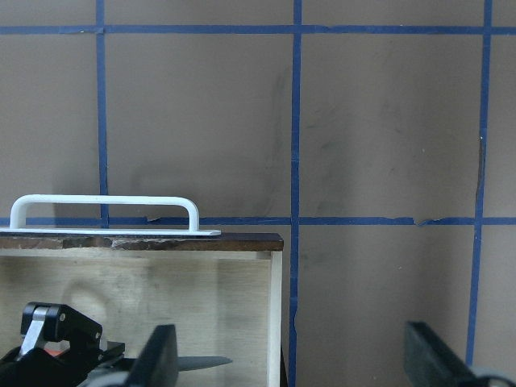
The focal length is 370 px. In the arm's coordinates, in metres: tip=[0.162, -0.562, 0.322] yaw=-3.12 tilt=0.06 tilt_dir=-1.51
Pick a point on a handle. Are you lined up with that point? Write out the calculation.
Handle: at (18, 210)
Going straight down, the gripper lands at: (275, 256)
Gap right in the image ≈ -0.229 m
Gap up in the image ≈ 0.041 m
Image right, in the arm's axes = (cos(yaw), sin(yaw)) = (cos(-3.12), sin(-3.12)) = (-1.000, -0.022)
Image up, in the arm's axes = (-sin(yaw), cos(yaw)) = (0.022, -1.000)
Move = gap right × image right + gap up × image up = -0.229 × (-1.000, -0.022) + 0.041 × (0.022, -1.000) = (0.230, -0.036) m
Goal = tip + move = (0.162, -0.562) + (0.230, -0.036) = (0.392, -0.598) m
Length of the move = √(0.230² + (-0.036)²) = 0.233 m
Lined up (within 0.02 m)? 0.233 ≥ 0.02, so no
